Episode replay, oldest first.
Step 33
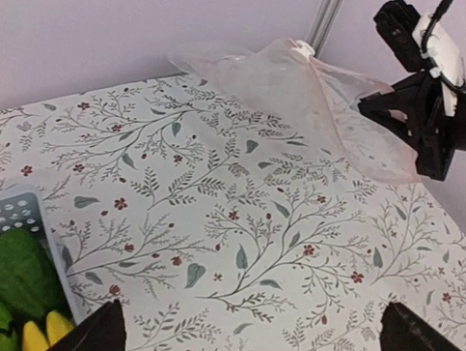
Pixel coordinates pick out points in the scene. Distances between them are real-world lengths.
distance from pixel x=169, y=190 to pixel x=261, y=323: 7.8 inches
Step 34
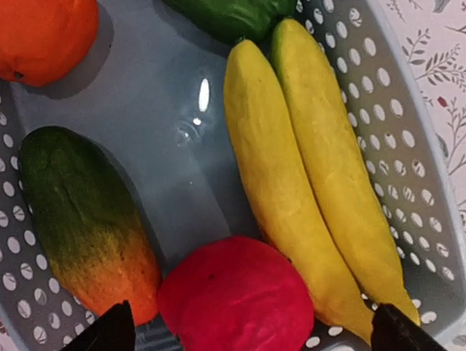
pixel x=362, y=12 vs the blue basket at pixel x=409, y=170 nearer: Pixel x=362, y=12
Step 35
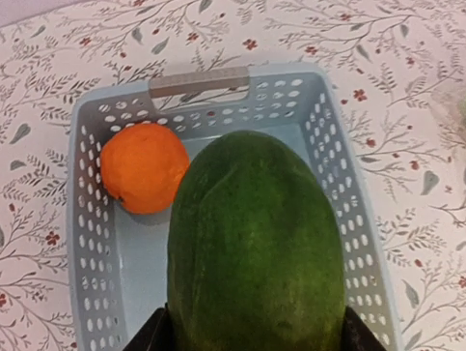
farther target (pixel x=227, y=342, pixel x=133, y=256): Pixel x=133, y=256
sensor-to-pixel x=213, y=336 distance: 2.7 inches
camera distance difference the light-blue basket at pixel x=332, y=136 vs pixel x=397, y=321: 2.7 inches
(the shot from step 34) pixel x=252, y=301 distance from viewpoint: 5.3 inches
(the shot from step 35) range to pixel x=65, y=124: 13.0 inches
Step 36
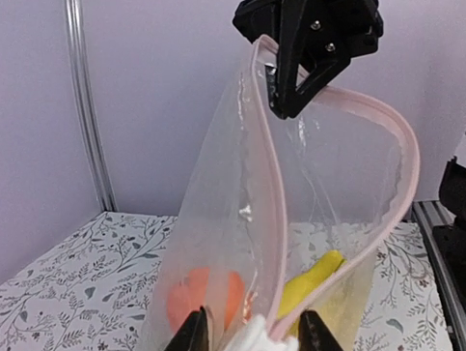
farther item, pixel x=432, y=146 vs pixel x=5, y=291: Pixel x=432, y=146
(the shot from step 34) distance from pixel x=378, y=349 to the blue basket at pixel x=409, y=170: 3.5 inches
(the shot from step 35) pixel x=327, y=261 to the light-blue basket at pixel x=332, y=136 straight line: 7.7 inches
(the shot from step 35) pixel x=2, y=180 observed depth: 12.0 inches
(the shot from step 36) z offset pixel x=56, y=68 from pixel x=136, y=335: 11.0 inches
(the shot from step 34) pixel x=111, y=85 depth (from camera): 7.5 inches
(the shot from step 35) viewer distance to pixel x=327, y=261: 3.0 inches
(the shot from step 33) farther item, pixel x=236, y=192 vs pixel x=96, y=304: Pixel x=236, y=192
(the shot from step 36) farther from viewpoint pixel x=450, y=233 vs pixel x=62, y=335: Pixel x=450, y=233
